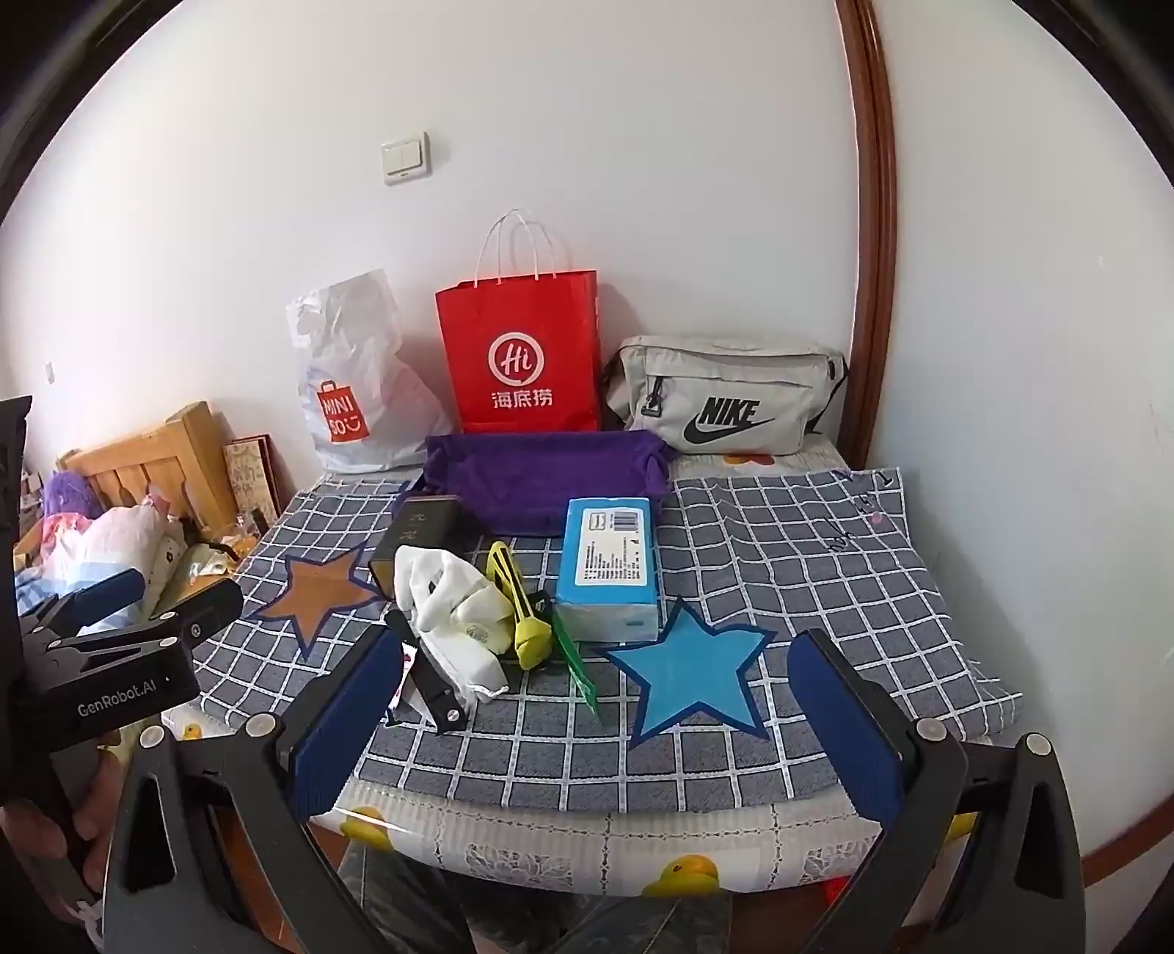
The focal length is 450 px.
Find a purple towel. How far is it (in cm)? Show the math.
Location: (519, 481)
Edges: (426, 487), (669, 481)
Span in pixels = √((669 − 426)² + (487 − 481)²) = 243 px
Physical span ≈ 34.0 cm
Depth = focal length × physical span / span in pixels = 450 × 34.0 / 243 = 63.0 cm
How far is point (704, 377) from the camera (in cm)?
64.4
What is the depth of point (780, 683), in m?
0.348
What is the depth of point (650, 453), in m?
0.633
